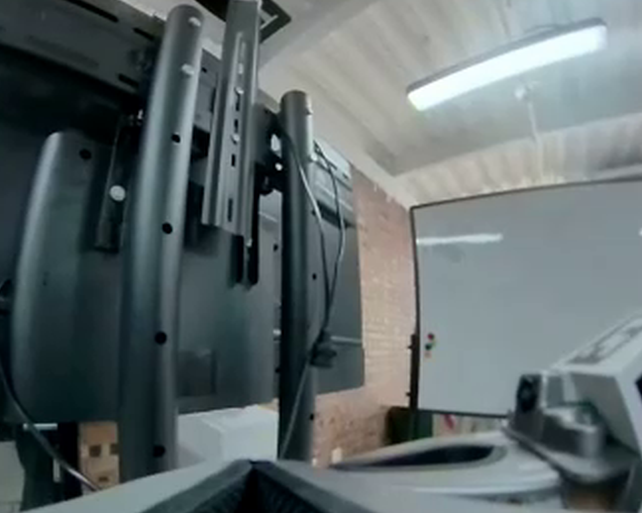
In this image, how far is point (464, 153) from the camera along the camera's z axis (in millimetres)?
2616

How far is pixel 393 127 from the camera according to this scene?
257.3 cm

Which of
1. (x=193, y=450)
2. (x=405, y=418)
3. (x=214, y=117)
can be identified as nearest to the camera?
(x=214, y=117)

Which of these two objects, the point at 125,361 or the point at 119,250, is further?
the point at 119,250

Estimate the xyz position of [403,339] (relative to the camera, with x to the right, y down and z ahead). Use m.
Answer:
(0.727, 0.693, 2.576)

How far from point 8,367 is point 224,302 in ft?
0.836

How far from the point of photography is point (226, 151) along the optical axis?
36.3 cm

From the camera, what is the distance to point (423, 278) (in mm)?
1286

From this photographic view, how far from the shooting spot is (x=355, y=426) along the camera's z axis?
1.798 m

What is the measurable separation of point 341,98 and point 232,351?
229.7cm

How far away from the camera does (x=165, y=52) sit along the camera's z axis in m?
0.272

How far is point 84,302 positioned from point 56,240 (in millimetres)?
66

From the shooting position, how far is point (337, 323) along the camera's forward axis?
640mm

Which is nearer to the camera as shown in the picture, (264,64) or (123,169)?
(123,169)

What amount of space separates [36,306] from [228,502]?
245mm

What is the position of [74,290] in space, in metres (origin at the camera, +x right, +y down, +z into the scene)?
(-0.221, 0.022, 0.211)

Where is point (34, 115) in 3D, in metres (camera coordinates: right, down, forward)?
(-0.284, -0.171, 0.220)

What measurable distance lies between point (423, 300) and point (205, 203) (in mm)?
1111

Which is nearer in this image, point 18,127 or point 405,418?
point 18,127

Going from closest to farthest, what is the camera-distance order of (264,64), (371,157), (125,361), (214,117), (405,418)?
(125,361)
(214,117)
(264,64)
(405,418)
(371,157)

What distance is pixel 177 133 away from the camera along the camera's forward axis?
0.250 meters

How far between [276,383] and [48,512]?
1.292 feet

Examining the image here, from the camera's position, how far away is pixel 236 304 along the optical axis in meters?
0.381
